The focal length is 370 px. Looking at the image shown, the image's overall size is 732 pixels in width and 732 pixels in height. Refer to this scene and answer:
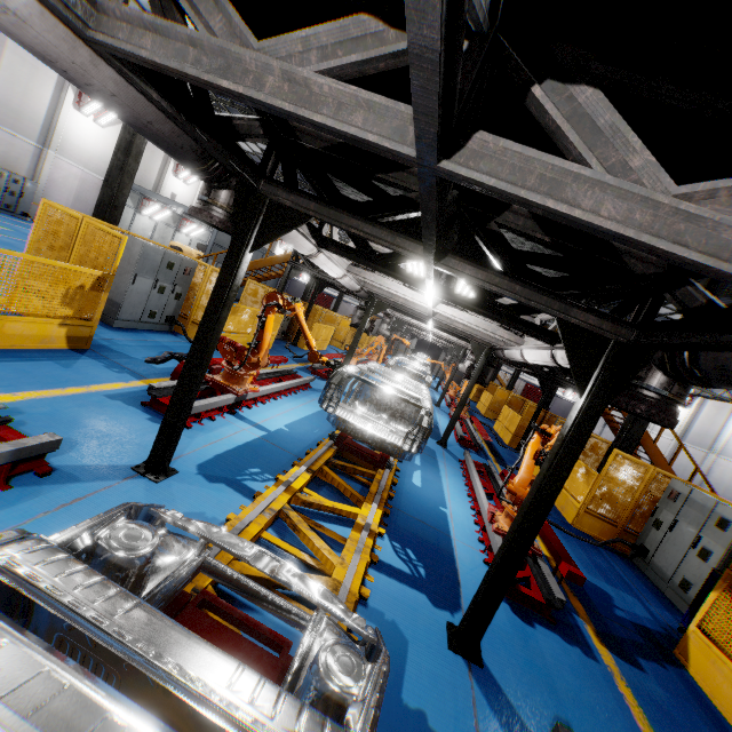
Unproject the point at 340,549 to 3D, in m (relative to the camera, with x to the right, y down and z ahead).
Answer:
(-0.31, 2.21, 4.41)

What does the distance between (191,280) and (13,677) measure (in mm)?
11382

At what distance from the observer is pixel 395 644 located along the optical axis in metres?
3.41

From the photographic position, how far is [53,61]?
2.08 m

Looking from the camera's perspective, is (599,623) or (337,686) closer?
(337,686)

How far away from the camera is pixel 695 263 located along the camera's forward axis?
1517 millimetres

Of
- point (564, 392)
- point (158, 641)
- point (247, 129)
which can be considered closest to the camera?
point (158, 641)

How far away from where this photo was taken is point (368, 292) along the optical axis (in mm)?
10680

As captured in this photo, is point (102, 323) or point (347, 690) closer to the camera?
point (347, 690)

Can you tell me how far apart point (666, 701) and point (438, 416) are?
12.5 metres

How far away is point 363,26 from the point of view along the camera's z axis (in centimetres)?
170

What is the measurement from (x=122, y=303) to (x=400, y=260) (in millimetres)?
7109

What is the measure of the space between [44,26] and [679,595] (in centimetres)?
1135

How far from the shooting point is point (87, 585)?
1.38 m

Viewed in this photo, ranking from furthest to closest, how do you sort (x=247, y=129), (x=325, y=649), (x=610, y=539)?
(x=610, y=539), (x=247, y=129), (x=325, y=649)

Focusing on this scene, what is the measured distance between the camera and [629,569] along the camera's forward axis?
8.12 meters

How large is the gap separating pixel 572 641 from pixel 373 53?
6.31 metres

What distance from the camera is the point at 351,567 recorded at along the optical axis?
3.76 metres

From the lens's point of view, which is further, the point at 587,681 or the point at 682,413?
the point at 682,413

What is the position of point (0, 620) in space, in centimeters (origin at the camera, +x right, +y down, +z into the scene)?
(-74, 51, 74)

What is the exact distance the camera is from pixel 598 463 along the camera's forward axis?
12945 millimetres

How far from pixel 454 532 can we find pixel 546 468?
10.5 feet

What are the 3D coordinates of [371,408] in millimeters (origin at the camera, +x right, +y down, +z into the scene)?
(134, 1121, 9562)
